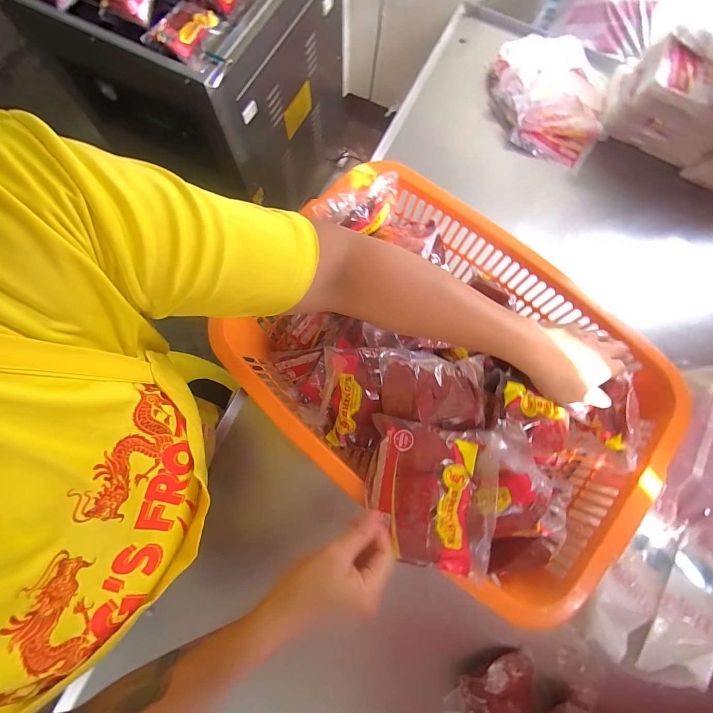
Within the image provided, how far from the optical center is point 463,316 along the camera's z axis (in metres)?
0.321

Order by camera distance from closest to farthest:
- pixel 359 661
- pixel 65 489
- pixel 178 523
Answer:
pixel 65 489 < pixel 178 523 < pixel 359 661

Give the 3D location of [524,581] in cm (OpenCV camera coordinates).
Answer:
(18.8, 25.1, 37.9)

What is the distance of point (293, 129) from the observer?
1.043 metres

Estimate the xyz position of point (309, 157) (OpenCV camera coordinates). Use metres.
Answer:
(-0.162, -0.683, 1.163)

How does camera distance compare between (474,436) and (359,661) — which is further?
(359,661)

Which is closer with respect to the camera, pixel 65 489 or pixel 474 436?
pixel 65 489

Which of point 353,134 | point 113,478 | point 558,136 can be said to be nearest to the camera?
point 113,478

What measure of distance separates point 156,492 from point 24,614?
84 millimetres

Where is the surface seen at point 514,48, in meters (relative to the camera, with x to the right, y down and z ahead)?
(0.326, -0.635, 0.699)

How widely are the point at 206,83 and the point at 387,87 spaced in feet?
3.343

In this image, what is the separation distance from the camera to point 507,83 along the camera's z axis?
2.208 ft

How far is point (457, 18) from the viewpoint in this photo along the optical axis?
74.6 cm

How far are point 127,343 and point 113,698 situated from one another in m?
0.293

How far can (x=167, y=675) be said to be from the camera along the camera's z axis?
0.912 ft

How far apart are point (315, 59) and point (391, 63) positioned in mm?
434

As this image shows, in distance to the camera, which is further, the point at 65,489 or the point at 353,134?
the point at 353,134

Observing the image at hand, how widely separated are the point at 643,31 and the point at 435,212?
90.5 cm

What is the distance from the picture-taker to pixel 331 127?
66.40 inches

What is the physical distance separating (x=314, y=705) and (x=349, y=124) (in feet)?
6.592

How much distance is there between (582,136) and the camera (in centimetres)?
66.3

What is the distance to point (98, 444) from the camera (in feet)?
0.674

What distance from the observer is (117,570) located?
23.4 cm
